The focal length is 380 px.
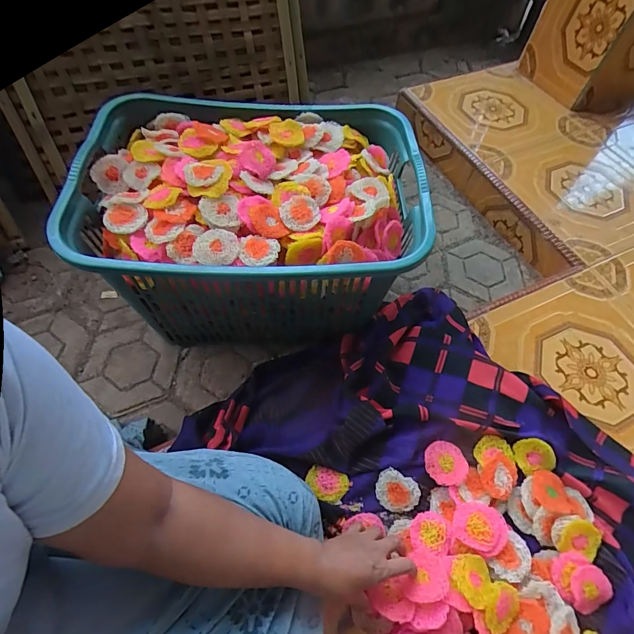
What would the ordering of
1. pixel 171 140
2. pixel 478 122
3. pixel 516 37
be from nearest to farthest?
pixel 171 140
pixel 478 122
pixel 516 37

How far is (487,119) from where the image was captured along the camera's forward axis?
3.569 feet

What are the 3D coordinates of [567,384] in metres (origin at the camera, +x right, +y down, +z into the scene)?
(0.473, 0.127, 0.721)

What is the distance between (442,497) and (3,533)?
1.808 feet

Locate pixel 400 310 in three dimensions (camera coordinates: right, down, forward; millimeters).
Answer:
(163, -13, 744)

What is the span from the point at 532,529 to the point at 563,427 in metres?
0.180

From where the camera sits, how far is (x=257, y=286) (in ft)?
1.924

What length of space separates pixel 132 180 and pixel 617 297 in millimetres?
992

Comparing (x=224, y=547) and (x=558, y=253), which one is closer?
(x=224, y=547)

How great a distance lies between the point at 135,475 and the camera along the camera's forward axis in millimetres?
339

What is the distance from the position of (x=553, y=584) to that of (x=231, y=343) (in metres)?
0.671

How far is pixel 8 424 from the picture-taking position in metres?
0.217

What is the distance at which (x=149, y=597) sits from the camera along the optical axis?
38.2 centimetres

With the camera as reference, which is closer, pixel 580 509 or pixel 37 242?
pixel 580 509

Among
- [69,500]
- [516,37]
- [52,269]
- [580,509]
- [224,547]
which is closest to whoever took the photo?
[69,500]

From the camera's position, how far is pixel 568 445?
0.643m

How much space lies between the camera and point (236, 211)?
1.935ft

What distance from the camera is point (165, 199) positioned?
60.1cm

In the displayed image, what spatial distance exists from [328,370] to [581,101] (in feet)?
3.591

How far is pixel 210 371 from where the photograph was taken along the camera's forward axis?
2.584 ft

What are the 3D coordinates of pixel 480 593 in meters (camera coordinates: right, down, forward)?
(0.219, 0.370, 0.510)

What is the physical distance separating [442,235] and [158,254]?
72.5 cm

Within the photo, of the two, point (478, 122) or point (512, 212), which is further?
point (478, 122)
